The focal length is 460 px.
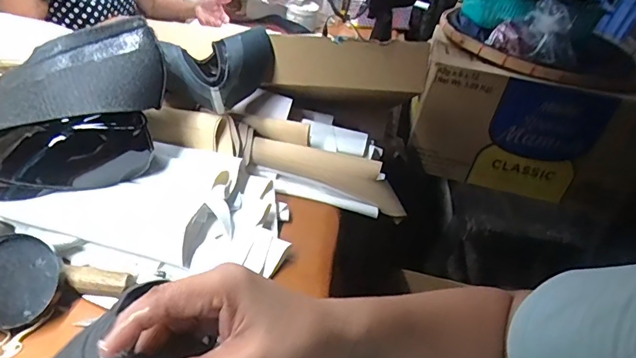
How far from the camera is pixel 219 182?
1.765ft

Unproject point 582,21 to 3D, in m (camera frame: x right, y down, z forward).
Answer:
(0.511, -0.305, 0.961)

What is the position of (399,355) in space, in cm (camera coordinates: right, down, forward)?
(5.5, 12.1, 31.7)

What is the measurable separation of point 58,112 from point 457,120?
0.81 meters

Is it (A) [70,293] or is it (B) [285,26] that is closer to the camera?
(A) [70,293]

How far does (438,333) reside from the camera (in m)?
0.34

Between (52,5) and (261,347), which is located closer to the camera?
(261,347)

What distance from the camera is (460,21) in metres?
1.09

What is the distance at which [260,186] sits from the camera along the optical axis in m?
0.59

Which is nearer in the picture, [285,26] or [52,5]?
[52,5]

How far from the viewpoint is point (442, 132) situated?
105.1 centimetres

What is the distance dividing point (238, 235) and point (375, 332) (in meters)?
0.28

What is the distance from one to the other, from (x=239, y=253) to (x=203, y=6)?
0.82m

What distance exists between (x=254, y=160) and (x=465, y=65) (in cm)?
54.6

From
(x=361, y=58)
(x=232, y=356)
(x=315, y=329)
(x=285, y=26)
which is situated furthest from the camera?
(x=285, y=26)

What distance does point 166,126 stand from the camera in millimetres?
581

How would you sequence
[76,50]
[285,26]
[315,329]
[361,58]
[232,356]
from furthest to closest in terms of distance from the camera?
[285,26] > [361,58] > [76,50] > [315,329] > [232,356]

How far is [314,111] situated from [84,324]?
0.48 metres

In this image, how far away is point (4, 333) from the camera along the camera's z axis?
1.345 feet

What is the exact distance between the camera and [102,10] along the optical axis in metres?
1.01

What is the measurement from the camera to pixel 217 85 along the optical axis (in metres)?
0.53

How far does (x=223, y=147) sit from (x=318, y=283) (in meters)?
0.21

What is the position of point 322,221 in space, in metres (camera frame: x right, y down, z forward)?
(0.005, 0.058, 0.621)
